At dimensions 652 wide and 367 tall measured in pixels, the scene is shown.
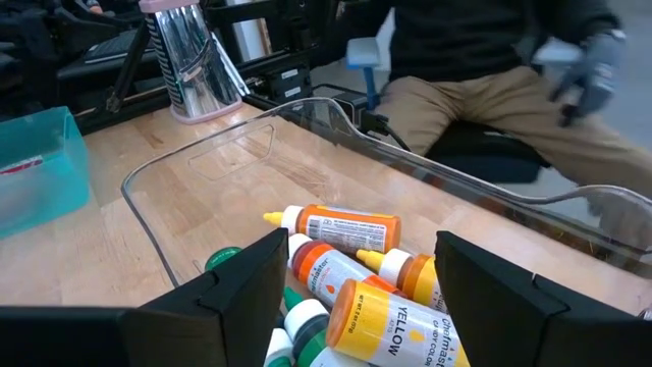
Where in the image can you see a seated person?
(489, 92)

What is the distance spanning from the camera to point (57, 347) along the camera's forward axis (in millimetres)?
36

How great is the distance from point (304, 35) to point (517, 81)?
513 mm

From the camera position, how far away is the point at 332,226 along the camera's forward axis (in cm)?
27.2

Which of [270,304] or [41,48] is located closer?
[270,304]

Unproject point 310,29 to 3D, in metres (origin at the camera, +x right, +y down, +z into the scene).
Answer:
(-0.049, -0.408, 0.850)

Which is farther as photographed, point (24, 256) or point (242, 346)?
point (24, 256)

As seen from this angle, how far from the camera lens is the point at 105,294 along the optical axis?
0.946 ft

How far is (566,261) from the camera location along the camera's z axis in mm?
252

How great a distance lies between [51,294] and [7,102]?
0.435m

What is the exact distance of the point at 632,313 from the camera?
21.3 cm

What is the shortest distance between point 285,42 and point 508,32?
517 mm

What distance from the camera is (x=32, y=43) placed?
476 mm

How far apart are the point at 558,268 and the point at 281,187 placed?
27.6 centimetres

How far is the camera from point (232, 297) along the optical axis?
0.063 meters

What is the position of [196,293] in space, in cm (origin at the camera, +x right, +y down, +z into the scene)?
(-2.6, 2.0, 6.3)

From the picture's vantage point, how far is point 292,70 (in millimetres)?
856

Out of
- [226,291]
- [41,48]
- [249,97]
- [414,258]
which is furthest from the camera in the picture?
[249,97]
